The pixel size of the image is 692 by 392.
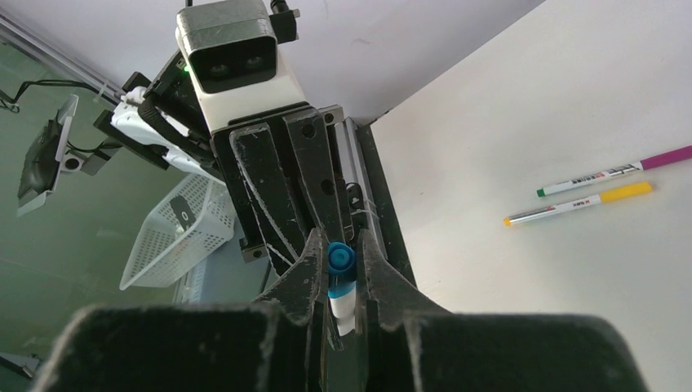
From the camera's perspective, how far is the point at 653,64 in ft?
1.30

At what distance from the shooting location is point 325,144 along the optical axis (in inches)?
7.70

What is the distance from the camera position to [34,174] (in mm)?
552

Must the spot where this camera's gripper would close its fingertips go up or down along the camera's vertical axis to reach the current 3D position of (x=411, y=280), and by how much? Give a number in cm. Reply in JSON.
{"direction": "down", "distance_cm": 9.3}

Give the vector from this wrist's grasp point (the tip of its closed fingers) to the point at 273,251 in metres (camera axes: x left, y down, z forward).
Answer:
(0.040, 0.014, 0.047)

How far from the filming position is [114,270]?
904 millimetres

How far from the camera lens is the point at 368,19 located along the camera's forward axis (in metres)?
0.63

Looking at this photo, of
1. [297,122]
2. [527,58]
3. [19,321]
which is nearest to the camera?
[297,122]

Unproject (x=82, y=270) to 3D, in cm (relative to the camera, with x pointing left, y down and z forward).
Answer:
(65.9, 18.4, 86.2)

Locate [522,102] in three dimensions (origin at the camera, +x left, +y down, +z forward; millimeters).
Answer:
(-241, -130, 485)

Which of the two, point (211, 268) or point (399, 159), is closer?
point (399, 159)

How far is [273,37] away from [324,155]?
6.4cm

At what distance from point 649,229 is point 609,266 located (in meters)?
0.05

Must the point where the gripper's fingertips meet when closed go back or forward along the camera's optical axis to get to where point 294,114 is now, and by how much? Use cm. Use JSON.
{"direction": "forward", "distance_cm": 4.8}

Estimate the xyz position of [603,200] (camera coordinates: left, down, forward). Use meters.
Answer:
(-0.263, 0.004, 0.359)

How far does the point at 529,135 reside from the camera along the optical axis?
454 millimetres

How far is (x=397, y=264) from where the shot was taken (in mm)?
488

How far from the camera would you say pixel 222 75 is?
0.615ft

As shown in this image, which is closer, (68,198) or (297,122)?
(297,122)

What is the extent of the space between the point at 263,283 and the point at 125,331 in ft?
2.11

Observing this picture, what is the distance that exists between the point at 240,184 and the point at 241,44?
74 mm

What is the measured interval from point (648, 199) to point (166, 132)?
43.1 cm

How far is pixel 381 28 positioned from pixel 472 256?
45.2 centimetres

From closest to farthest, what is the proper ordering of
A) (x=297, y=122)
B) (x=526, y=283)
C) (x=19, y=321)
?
1. (x=297, y=122)
2. (x=526, y=283)
3. (x=19, y=321)

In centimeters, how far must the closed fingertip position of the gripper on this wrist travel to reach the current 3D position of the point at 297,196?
5.8

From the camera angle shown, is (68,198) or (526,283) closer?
(526,283)

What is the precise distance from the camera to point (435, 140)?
558 millimetres
